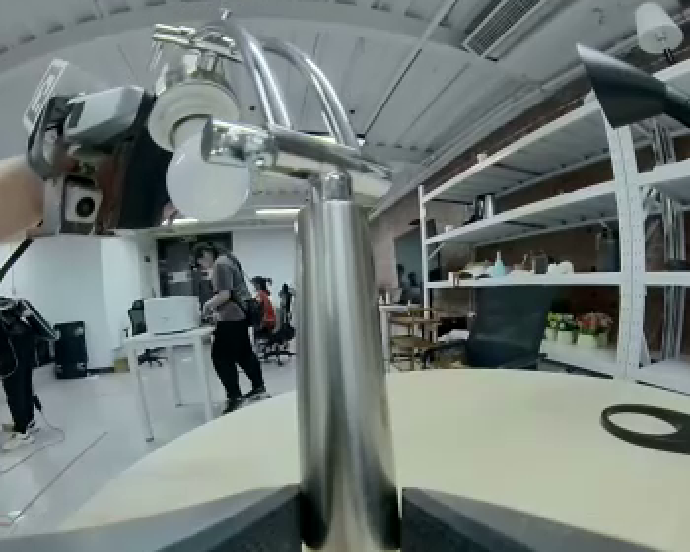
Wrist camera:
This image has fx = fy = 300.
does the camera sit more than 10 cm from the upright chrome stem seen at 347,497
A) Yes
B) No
B)
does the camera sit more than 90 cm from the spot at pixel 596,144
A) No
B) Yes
B)
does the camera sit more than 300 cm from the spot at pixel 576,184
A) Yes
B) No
B)
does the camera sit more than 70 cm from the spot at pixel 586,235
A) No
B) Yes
B)
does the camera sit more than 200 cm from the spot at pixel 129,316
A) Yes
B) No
A)
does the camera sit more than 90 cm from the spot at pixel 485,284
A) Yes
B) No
A)
